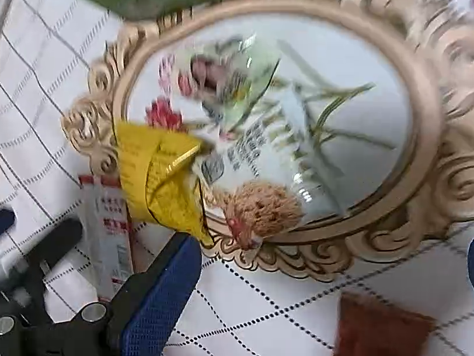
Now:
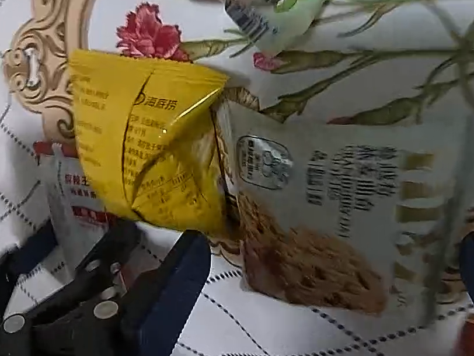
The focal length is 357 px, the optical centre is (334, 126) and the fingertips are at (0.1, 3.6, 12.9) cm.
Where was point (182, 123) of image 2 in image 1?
[178, 164]
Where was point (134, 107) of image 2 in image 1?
[154, 154]
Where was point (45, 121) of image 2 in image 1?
[92, 161]
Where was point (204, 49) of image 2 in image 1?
[192, 126]
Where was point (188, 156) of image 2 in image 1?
[182, 184]
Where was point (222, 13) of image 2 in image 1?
[200, 107]
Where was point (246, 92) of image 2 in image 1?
[214, 151]
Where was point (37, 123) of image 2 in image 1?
[85, 162]
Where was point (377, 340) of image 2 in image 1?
[288, 308]
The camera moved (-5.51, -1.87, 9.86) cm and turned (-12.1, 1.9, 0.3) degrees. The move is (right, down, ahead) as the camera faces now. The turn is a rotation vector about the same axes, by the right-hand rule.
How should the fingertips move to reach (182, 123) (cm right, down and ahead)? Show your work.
In image 1: (178, 164)
Lens distortion: too large to triangulate
Depth ~ 11.6 cm
Right of the camera ~ -5.3 cm
Down from the camera ~ -0.1 cm
Offset = (right, down, depth) - fingertips = (-5.3, -0.1, 11.6) - (0.1, 3.6, 12.9) = (-5.4, -3.7, -1.3) cm
Would the fingertips close on that exact spot? no
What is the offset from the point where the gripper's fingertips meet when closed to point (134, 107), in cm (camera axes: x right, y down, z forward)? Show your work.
In image 1: (154, 154)
Lens distortion: too large to triangulate
Depth ~ 11.9 cm
Right of the camera ~ -7.5 cm
Down from the camera ~ -0.7 cm
Offset = (right, down, depth) - fingertips = (-7.5, -0.7, 11.9) - (0.1, 3.6, 12.9) = (-7.6, -4.3, -1.0) cm
Would the fingertips close on that exact spot? no
